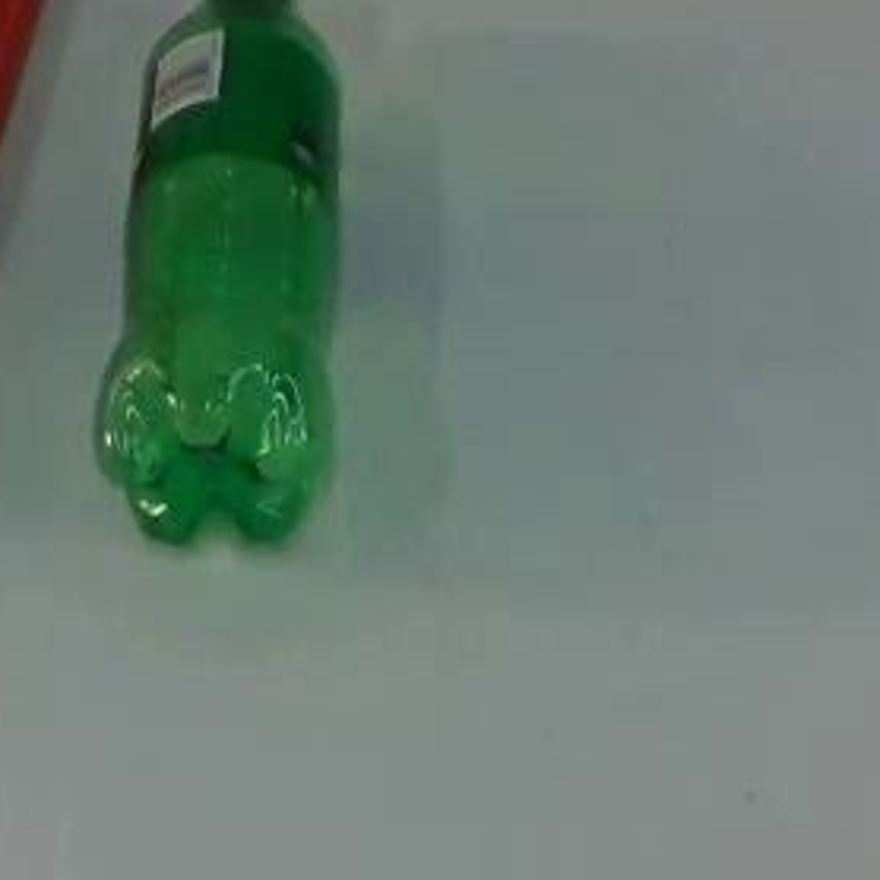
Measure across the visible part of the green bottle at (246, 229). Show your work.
True span ≈ 5.6 cm
Edge pixels: (128, 228), (333, 231)
Span in pixels = sqrt((333 - 128)^2 + (231 - 228)^2) = 205 px
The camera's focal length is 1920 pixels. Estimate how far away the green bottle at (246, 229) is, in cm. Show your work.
Distance = focal length * true span / span in pixels = 1920 * 5.6 / 205 = 52.4 cm
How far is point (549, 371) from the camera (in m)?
0.55
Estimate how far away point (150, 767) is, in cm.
46.6
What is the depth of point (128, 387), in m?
0.49
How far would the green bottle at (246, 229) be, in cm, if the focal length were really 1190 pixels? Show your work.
Distance = focal length * true span / span in pixels = 1190 * 5.6 / 205 = 32.5 cm
